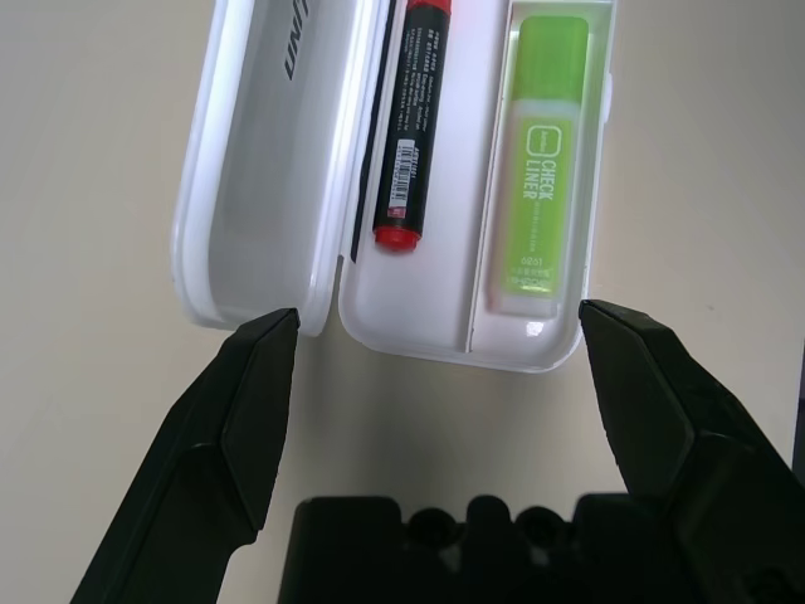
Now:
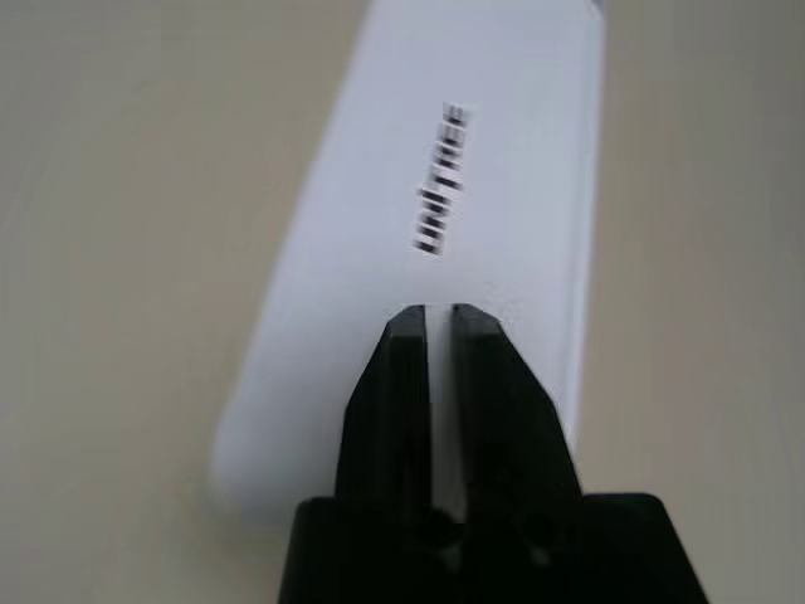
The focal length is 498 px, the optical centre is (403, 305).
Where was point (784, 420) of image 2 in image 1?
[750, 242]
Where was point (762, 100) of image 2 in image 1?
out of view
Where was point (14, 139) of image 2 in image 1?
[68, 53]
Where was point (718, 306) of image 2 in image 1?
[708, 152]
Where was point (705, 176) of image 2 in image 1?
[709, 26]
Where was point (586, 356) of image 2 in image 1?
[596, 206]
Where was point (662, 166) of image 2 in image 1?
[670, 19]
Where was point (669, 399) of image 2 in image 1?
[661, 234]
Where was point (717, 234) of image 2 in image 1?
[714, 85]
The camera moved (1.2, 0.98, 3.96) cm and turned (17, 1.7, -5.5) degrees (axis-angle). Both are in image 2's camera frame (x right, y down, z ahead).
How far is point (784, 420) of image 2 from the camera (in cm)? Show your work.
In image 1: (750, 242)
Lens distortion: small
With the camera's turn undone = (750, 242) rotated by (-17, -1.7, 5.5) degrees = (731, 424)
Disparity in x = 731 − 784 = -53 px
Pixels from centre = 731 − 403 = 328 px
Depth = (focal length × move right − pixels from centre × move ahead) / disparity = (498 × 1.2 − 328 × 3.96) / (-53) = (597.6 − 1298.88) / (-53) = -701.28 / (-53) = 13.2 cm
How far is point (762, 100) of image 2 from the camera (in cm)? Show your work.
In image 1: out of view, so can't triangulate
Depth ≈ 18.9 cm
